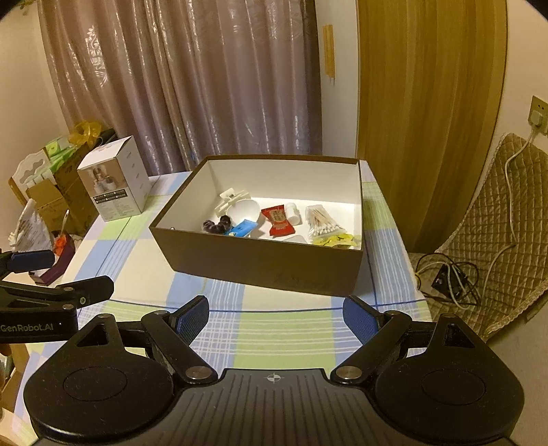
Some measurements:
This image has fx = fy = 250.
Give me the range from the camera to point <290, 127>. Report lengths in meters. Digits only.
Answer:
1.472
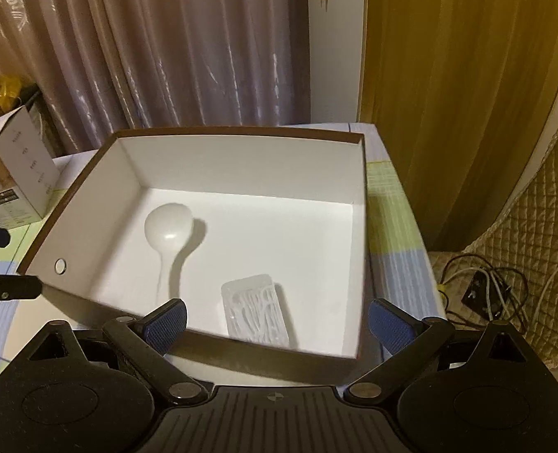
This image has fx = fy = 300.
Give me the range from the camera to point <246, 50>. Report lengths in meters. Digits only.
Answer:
1.189
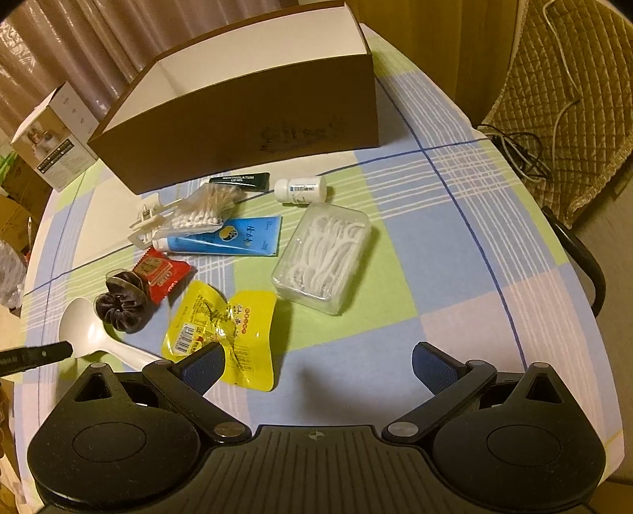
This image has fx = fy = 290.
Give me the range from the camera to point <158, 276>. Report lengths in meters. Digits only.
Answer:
0.265
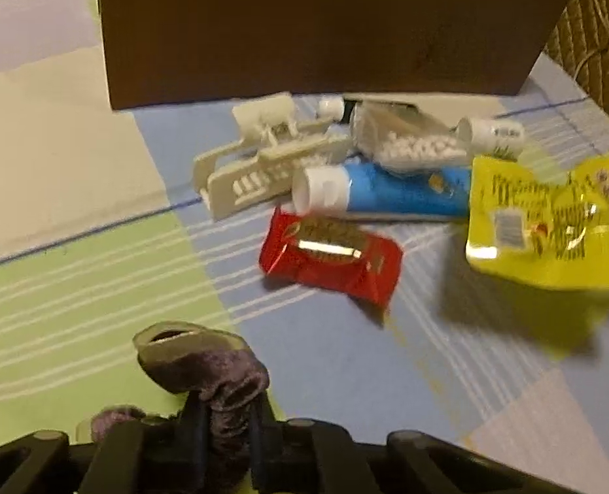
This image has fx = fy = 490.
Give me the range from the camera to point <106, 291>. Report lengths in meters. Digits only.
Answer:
0.215
